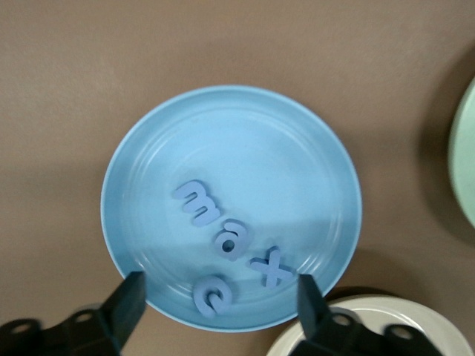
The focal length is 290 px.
For my lab report, what is the width of the blue plate @ <148, 148>? Answer in millimetres. No need to be exact. Just the number.
194
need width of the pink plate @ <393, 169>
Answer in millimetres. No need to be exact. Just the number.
not in view
